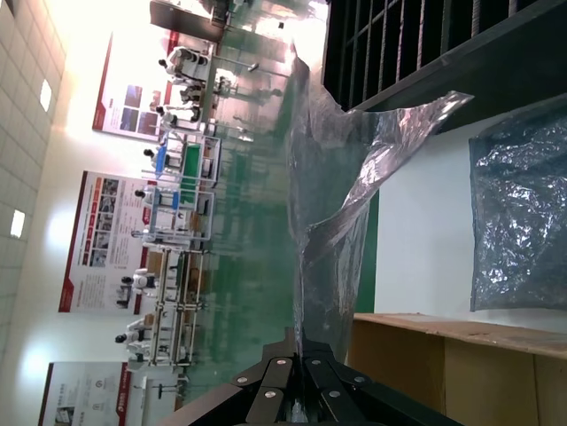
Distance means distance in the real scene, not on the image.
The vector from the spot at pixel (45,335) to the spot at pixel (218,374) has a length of three hundred forty centimetres.
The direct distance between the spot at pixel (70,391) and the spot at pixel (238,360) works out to three hundred ninety-five centimetres.
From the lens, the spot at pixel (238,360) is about three hundred ninety-one centimetres away.
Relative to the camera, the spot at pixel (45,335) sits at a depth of five hundred eighty-six centimetres.
